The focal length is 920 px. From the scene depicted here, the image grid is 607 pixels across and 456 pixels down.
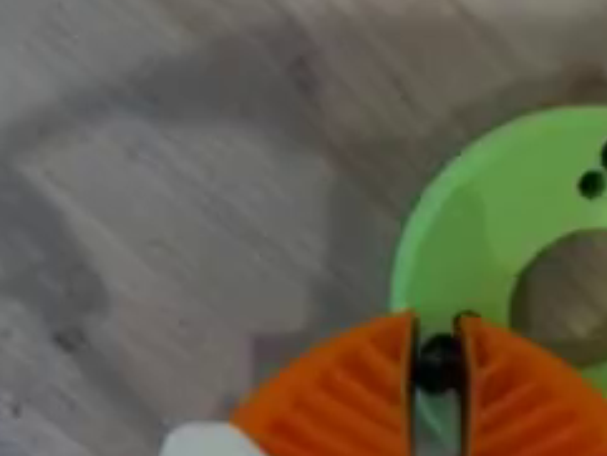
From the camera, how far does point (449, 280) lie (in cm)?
19.4

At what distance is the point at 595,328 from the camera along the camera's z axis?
215 mm

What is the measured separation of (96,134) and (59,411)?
0.219 feet

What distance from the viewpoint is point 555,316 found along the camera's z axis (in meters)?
0.215

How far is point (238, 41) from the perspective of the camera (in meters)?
0.211

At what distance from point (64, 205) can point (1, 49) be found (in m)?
0.036

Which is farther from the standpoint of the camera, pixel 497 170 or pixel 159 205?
pixel 159 205

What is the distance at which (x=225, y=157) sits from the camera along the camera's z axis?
215 millimetres

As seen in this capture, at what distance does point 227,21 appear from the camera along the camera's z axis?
0.692ft

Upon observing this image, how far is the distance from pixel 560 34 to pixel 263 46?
67 millimetres

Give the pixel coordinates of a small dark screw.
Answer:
[439, 369]

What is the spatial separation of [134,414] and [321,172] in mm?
74

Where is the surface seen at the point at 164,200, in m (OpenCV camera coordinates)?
(-0.031, -0.006, 0.217)

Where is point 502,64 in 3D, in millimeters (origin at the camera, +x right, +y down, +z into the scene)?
(45, -37, 209)

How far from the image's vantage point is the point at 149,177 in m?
0.217

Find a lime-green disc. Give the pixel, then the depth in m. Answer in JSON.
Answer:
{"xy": [605, 285], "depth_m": 0.214}

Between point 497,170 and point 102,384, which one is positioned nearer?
point 497,170

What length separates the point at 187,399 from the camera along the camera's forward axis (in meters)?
0.224
